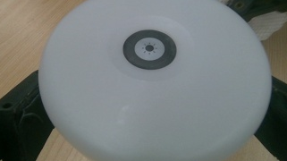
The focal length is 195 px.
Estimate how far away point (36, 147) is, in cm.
7.4
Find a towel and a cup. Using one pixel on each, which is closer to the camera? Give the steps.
Towel: pixel (269, 23), depth: about 15.9 cm
Cup: pixel (155, 86), depth: about 6.1 cm
Depths: 6.1 < 15.9
Closer to the camera: cup
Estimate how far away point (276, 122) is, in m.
0.067
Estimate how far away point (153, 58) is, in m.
0.067
